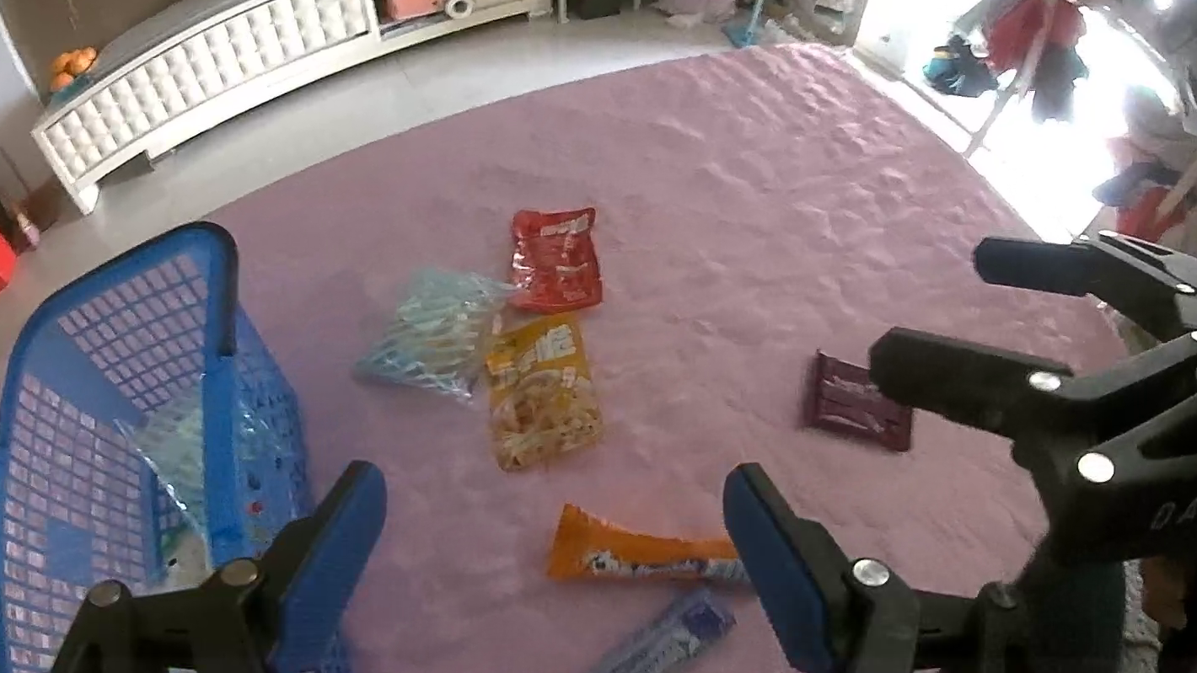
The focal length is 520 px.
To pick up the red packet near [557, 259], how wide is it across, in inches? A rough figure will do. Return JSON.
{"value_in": 2}
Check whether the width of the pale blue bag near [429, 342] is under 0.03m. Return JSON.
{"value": false}
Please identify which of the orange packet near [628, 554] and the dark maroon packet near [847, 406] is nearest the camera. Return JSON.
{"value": "orange packet"}
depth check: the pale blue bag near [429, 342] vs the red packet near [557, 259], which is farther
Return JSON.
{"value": "red packet"}
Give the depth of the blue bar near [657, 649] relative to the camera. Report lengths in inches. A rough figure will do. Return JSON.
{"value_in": 8}
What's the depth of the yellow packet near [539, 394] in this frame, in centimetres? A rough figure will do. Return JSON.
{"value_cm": 29}
